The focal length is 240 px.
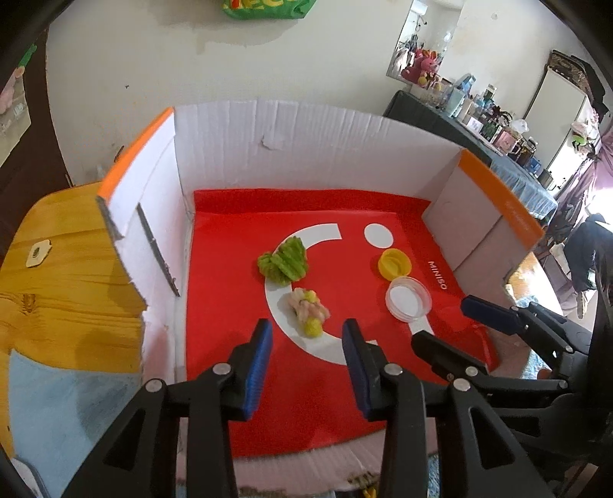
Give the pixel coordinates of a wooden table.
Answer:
(58,276)

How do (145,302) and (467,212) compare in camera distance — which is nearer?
(145,302)

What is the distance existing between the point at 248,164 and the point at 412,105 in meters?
1.070

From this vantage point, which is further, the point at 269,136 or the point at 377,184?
the point at 377,184

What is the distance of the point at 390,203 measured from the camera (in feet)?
0.792

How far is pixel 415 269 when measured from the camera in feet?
0.700

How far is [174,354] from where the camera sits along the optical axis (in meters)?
0.126

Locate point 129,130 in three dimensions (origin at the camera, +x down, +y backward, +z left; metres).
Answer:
(-0.651, -0.740, 0.856)

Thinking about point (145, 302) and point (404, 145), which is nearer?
point (145, 302)

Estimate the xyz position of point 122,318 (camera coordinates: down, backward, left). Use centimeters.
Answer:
(4.1, -13.8, 14.4)

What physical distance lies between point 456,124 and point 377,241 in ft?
3.095

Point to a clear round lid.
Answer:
[408,299]

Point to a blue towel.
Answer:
(69,414)

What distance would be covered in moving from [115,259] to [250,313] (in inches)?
5.62

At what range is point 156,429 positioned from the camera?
4.4 cm

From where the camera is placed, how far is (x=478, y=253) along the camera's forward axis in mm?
192

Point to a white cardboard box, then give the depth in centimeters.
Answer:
(307, 146), 17.6 centimeters

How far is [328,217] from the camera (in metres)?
0.229

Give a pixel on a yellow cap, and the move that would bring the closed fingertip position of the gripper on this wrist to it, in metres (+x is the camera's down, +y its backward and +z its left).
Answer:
(395, 262), offset (-0.038, -0.073, -0.079)

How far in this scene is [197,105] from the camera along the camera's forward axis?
0.123 m

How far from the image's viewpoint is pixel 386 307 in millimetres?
183

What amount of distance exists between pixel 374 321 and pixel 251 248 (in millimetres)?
115
